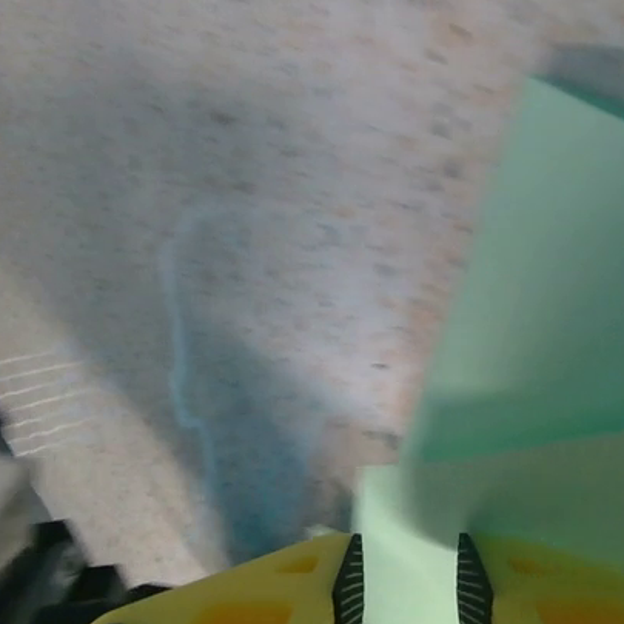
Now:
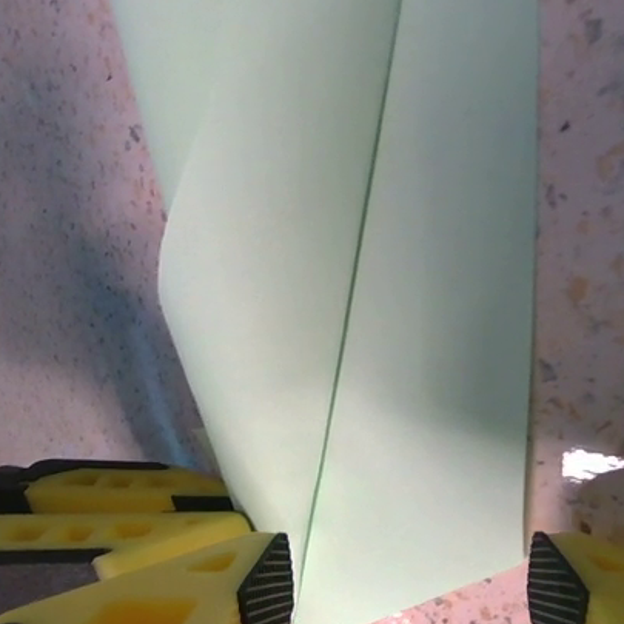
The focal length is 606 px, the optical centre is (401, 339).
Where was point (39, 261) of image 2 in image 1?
[166, 348]
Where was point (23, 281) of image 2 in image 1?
[132, 334]
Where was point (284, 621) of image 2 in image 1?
on the gripper
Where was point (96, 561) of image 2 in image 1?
out of view
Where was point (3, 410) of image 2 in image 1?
[44, 366]
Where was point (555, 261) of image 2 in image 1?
out of view
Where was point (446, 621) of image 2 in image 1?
out of view
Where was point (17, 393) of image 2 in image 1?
[72, 380]
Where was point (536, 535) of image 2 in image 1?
on the gripper
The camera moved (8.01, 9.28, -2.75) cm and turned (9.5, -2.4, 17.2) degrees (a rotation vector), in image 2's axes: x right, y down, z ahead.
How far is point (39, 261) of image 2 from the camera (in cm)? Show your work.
In image 1: (166, 348)
Lens distortion: small
Without the rotation = (166, 348) rotated by (-9.5, 2.4, -17.2) degrees = (217, 514)
Shift in y = 514 - 261 = 253 px
Pixels from centre = 514 - 339 = 175 px
Depth = (focal length * move down - pixels from centre * move ahead) / shift = (606 * 9.28 - 175 * (-2.75)) / 253 = (5623.68 - (-481.25)) / 253 = 6104.93 / 253 = 24.1 cm
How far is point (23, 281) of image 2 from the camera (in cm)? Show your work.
In image 1: (132, 334)
Lens distortion: small
Without the rotation = (132, 334) rotated by (-9.5, 2.4, -17.2) degrees = (181, 510)
Shift in y = 510 - 281 = 229 px
Pixels from centre = 510 - 339 = 171 px
Depth = (focal length * move down - pixels from centre * move ahead) / shift = (606 * 9.28 - 171 * (-2.75)) / 229 = (5623.68 - (-470.25)) / 229 = 6093.93 / 229 = 26.6 cm
